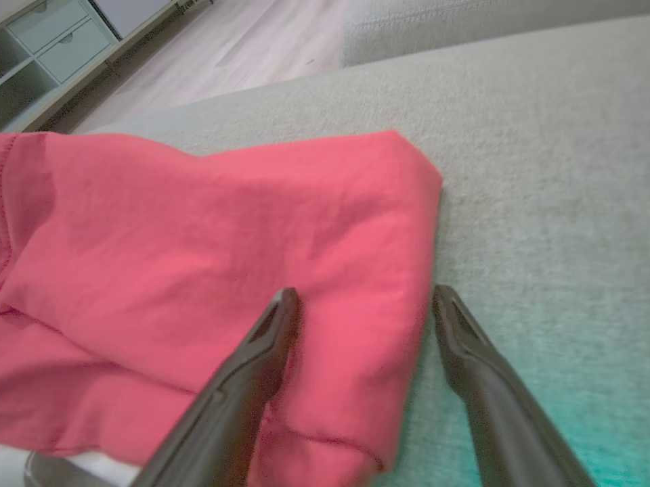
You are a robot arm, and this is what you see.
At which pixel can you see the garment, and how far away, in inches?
(197, 257), 4.7 inches

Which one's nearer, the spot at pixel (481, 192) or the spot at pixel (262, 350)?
spot at pixel (262, 350)

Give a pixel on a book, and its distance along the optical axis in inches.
can't see any book

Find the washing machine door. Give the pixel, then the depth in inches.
not in this picture

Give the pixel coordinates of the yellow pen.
not found

